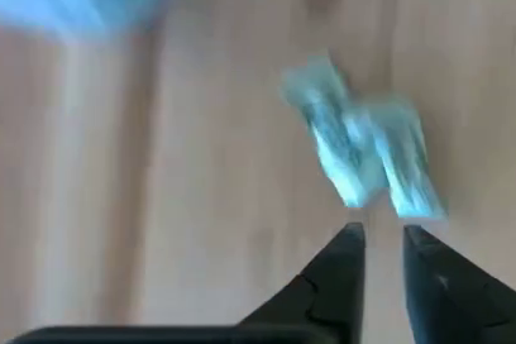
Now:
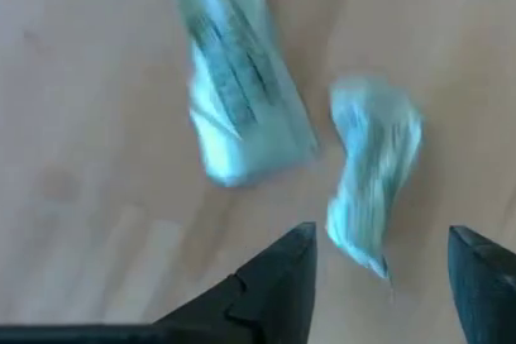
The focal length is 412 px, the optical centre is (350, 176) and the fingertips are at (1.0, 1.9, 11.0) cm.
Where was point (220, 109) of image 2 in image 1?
[337, 158]
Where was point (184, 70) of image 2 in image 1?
[309, 141]
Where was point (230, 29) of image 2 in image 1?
[327, 108]
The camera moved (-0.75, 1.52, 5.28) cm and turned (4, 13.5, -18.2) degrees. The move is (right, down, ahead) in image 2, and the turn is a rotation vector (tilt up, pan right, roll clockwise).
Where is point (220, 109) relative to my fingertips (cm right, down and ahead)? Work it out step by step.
Same point in image 1: (337, 158)
Lens distortion: small
Corrected for the turn = (337, 158) rotated by (-4, -13.5, 18.2) degrees = (241, 167)
Disparity in y = 167 - 109 = 58 px
Pixels from centre = 167 - 176 = -9 px
Depth = (focal length * move down - pixels from centre * move ahead) / disparity = (412 * 1.52 - (-9) * 5.28) / 58 = (626.24 - (-47.52)) / 58 = 673.76 / 58 = 11.6 cm
Right of the camera = (x - centre x) * depth / focal length = (220 - 350) * 11.6 / 412 = -3.7 cm
Down from the camera = (y - centre y) * depth / focal length = (109 - 176) * 11.6 / 412 = -1.9 cm
Offset = (right, down, depth) - fingertips = (-3.7, -1.9, 11.6) - (1.0, 1.9, 11.0) = (-4.7, -3.8, 0.6) cm
Would closing now pinch that exact spot? no
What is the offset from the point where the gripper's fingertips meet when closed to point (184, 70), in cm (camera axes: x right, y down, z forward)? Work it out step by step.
Same point in image 1: (309, 141)
Lens distortion: small
Corrected for the turn = (309, 141) rotated by (-4, -13.5, 18.2) degrees = (218, 141)
Disparity in y = 141 - 70 = 71 px
Pixels from centre = 141 - 176 = -35 px
Depth = (focal length * move down - pixels from centre * move ahead) / disparity = (412 * 1.52 - (-35) * 5.28) / 71 = (626.24 - (-184.8)) / 71 = 811.04 / 71 = 11.4 cm
Right of the camera = (x - centre x) * depth / focal length = (184 - 350) * 11.4 / 412 = -4.6 cm
Down from the camera = (y - centre y) * depth / focal length = (70 - 176) * 11.4 / 412 = -2.9 cm
Offset = (right, down, depth) - fingertips = (-4.6, -2.9, 11.4) - (1.0, 1.9, 11.0) = (-5.6, -4.8, 0.4) cm
Would closing now pinch that exact spot? no
